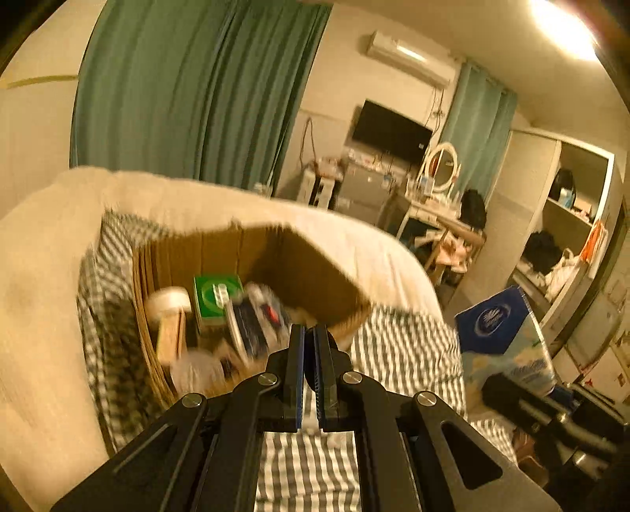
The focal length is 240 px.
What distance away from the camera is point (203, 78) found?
1539mm

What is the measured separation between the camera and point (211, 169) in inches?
87.08

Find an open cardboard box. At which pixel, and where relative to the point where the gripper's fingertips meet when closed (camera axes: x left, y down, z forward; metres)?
[315, 260], offset (-0.016, -0.049, 0.254)

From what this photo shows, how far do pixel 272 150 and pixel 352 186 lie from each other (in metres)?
0.88

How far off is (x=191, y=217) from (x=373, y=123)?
2019 mm

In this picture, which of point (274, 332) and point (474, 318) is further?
point (274, 332)

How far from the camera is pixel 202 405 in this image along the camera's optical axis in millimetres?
64

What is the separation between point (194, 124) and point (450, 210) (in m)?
2.63

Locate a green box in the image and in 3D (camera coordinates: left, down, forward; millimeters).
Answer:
(217, 294), at (129, 35, 337)

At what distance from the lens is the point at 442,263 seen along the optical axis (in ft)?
5.18

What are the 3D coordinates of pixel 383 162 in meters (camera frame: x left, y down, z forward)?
(-0.750, -1.030, 2.093)

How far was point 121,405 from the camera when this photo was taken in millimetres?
193

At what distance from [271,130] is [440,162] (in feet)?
5.55

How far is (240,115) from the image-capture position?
6.324 ft

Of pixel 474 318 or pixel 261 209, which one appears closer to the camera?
pixel 474 318

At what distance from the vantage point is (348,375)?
79mm

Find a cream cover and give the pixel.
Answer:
(47, 276)

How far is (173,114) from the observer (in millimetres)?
1394

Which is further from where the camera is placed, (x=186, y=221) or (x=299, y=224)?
(x=299, y=224)

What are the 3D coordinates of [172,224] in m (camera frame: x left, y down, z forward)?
(0.318, -0.108, 0.512)
